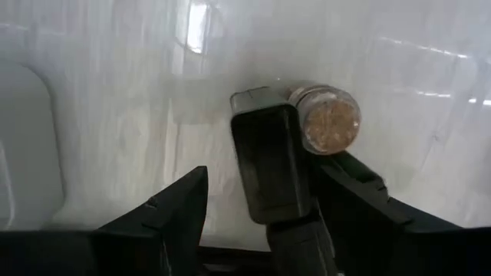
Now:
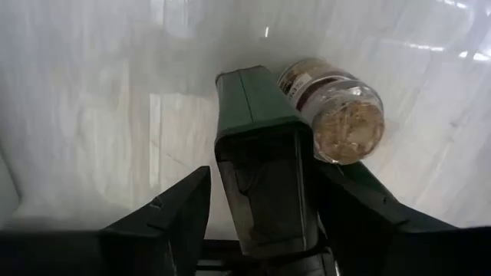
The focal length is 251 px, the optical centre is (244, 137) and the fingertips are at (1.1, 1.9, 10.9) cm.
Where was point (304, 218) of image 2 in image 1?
[298, 186]
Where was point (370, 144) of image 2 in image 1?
[349, 134]
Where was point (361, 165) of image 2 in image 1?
[349, 156]
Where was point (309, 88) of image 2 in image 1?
[301, 97]
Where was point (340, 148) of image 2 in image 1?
[326, 139]
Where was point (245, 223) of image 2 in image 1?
[253, 188]
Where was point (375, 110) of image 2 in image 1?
[350, 107]
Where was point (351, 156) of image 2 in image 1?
[336, 145]
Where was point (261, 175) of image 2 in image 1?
[263, 146]
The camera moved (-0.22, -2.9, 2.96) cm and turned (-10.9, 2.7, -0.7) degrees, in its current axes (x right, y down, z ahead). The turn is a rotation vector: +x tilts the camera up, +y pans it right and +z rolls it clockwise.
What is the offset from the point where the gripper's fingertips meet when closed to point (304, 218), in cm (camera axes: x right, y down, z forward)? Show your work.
Same point in image 1: (298, 186)
Lens distortion: small
Corrected for the turn = (298, 186) rotated by (10.9, -2.7, 0.7) degrees = (285, 138)
Parallax in y = 138 - 218 = -80 px
Pixels from centre = 138 - 137 = 1 px
Depth = (focal length × move down - pixels from centre × move ahead) / parallax = (251 × (-2.9) - 1 × 2.96) / (-80) = (-727.9 - 2.96) / (-80) = -730.86 / (-80) = 9.1 cm
Right of the camera = (x - centre x) × depth / focal length = (304 - 244) × 9.1 / 251 = 2.2 cm
Down from the camera = (y - centre y) × depth / focal length = (218 - 137) × 9.1 / 251 = 2.9 cm
Offset = (right, down, depth) - fingertips = (2.2, 2.9, 9.1) - (1.1, 1.9, 10.9) = (1.1, 1.0, -1.8) cm
Would the fingertips close on that exact spot? yes
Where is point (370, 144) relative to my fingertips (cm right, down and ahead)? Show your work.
Same point in image 1: (349, 134)
Lens distortion: small
Corrected for the turn = (349, 134) rotated by (10.9, -2.7, 0.7) degrees = (338, 87)
Parallax in y = 87 - 144 = -57 px
Pixels from centre = 87 - 137 = -50 px
Depth = (focal length × move down - pixels from centre × move ahead) / parallax = (251 × (-2.9) - (-50) × 2.96) / (-57) = (-727.9 - (-148)) / (-57) = -579.9 / (-57) = 10.2 cm
Right of the camera = (x - centre x) × depth / focal length = (370 - 244) × 10.2 / 251 = 5.1 cm
Down from the camera = (y - centre y) × depth / focal length = (144 - 137) × 10.2 / 251 = 0.3 cm
Offset = (right, down, depth) - fingertips = (5.1, 0.3, 10.2) - (1.1, 1.9, 10.9) = (4.0, -1.6, -0.7) cm
Would the fingertips close on that exact spot? maybe
